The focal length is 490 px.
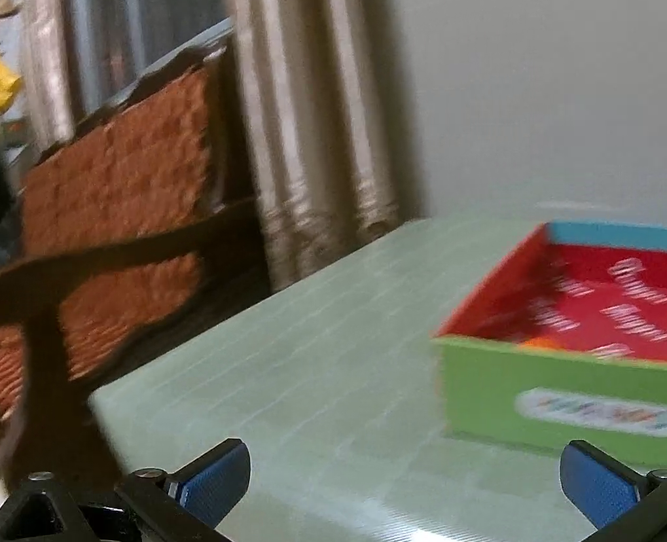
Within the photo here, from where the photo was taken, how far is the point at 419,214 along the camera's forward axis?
0.836m

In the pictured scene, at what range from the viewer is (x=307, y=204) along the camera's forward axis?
76.3cm

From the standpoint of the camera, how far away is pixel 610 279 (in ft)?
1.266

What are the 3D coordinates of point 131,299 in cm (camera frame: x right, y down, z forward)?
(-49.1, 5.8, 111.5)

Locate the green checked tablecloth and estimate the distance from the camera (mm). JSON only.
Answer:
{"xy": [309, 372], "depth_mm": 351}

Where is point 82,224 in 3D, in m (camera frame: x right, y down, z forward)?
(-0.763, -0.156, 1.343)

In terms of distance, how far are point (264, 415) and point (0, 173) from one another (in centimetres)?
227.7

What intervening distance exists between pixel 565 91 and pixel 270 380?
0.562 m

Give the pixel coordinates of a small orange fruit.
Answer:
(539, 342)

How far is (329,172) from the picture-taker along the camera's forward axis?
78.6 cm

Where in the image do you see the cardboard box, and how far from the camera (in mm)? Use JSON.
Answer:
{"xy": [604, 417], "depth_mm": 190}

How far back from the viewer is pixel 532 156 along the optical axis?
26.41 inches

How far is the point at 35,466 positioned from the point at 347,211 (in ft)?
2.073

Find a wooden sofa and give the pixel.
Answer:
(100, 241)

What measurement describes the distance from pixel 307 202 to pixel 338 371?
1.504 ft

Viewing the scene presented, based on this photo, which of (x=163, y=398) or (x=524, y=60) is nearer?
(x=163, y=398)

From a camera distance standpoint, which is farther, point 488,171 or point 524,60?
point 488,171

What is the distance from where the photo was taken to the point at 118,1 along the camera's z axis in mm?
1660

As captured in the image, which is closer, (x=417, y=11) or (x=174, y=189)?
(x=417, y=11)

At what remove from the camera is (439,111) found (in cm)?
75.0

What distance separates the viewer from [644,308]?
33.5 cm
